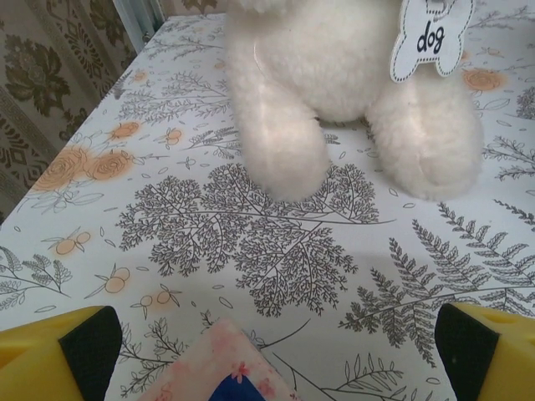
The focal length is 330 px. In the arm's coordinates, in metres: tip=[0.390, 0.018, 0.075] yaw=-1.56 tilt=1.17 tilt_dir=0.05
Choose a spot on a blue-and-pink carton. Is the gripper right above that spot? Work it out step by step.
Blue-and-pink carton: pixel (221, 368)
Where the gripper would land: (291, 371)
Gap right in the picture ≈ -0.024 m
Gap up in the picture ≈ -0.005 m
Picture right, in the arm's axes = (cos(yaw), sin(yaw)) = (cos(-1.56), sin(-1.56)) = (0.011, -1.000)
Picture up, in the arm's axes = (-sin(yaw), cos(yaw)) = (1.000, 0.011)
Move = gap right · picture right + gap up · picture up = -0.024 · (0.011, -1.000) + (-0.005) · (1.000, 0.011) = (-0.005, 0.024) m
Goal = tip + move = (0.390, 0.018) + (-0.005, 0.024) = (0.385, 0.042) m
Distance to move = √((-0.005)² + 0.024²) = 0.025 m
Lined up (within 0.02 m)? 0.025 ≥ 0.02, so no
